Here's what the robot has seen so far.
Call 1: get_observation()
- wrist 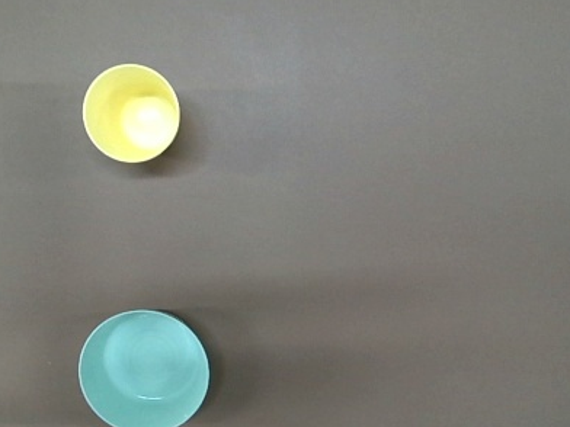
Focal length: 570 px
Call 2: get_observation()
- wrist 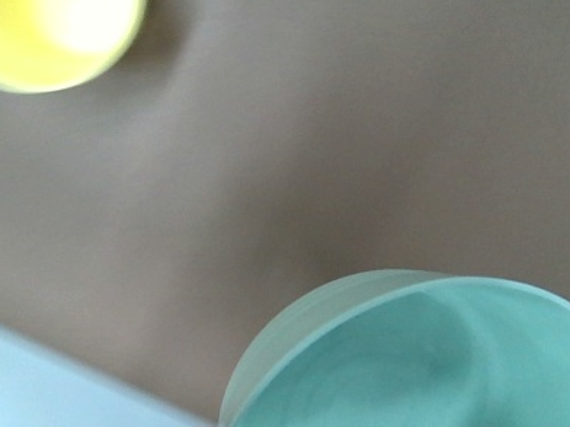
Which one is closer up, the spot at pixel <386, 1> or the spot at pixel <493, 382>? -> the spot at pixel <493, 382>
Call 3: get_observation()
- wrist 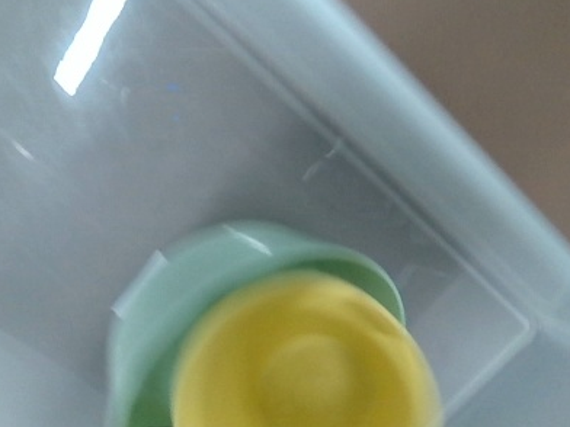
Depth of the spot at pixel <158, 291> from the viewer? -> 20.6 centimetres
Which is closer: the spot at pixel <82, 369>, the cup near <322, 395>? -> the cup near <322, 395>
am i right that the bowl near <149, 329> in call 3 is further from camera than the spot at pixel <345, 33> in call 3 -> nope
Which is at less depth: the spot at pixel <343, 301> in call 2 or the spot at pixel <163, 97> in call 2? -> the spot at pixel <343, 301> in call 2
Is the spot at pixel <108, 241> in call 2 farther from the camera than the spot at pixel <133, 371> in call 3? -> yep
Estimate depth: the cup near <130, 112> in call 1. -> 51.2 centimetres
